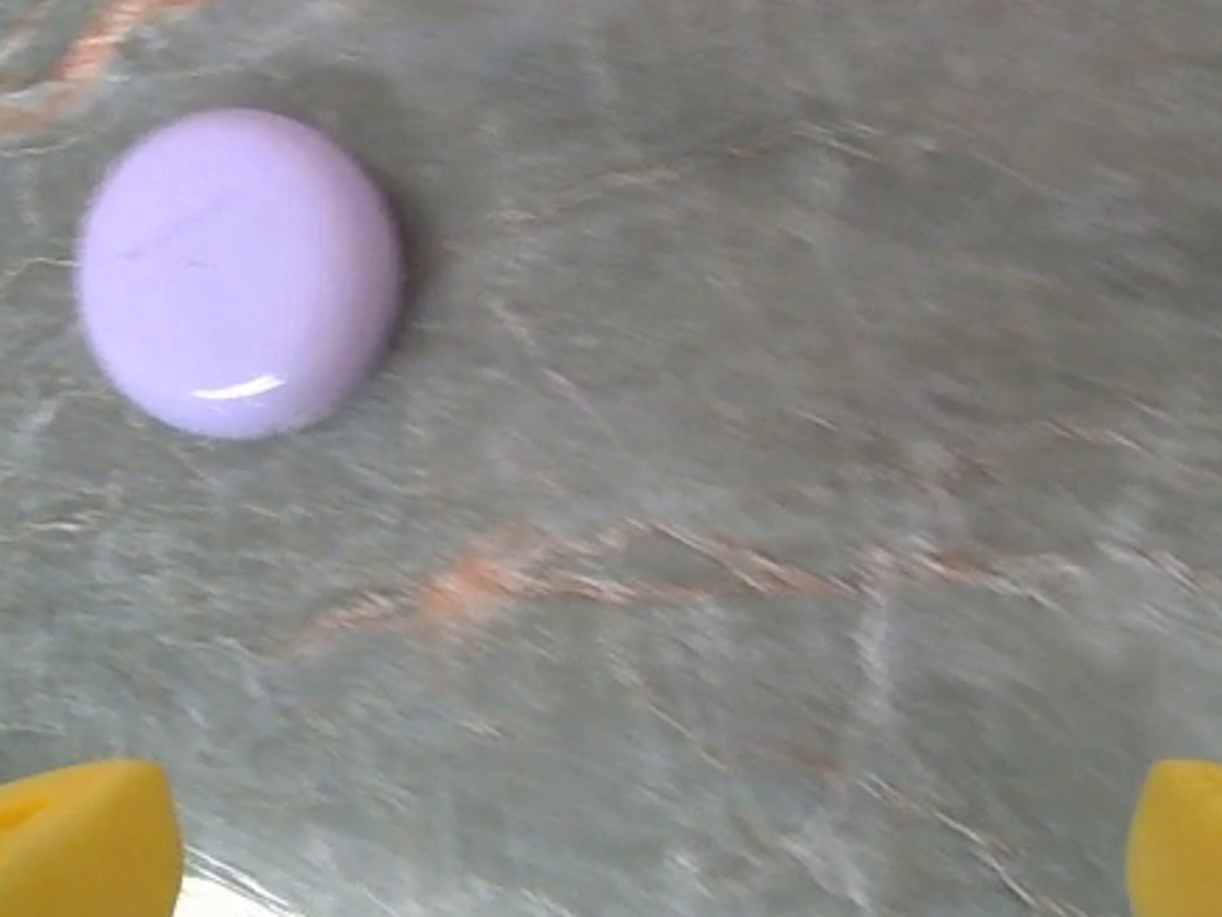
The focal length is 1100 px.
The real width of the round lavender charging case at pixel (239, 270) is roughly 4.9 cm.
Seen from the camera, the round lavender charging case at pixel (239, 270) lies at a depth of 15.7 cm.
